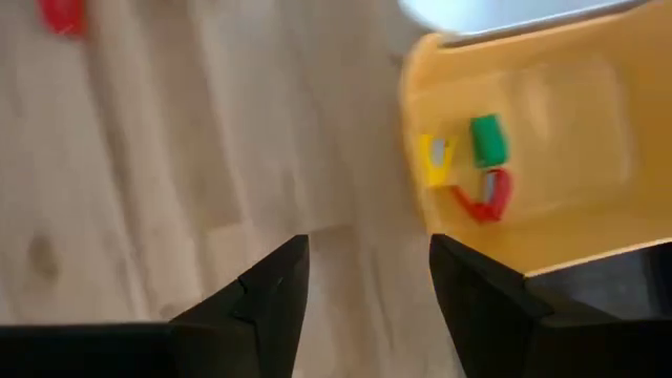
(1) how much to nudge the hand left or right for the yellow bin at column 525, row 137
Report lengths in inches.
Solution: right: 5 inches
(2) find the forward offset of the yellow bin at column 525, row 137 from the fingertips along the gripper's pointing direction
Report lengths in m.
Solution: 0.17 metres
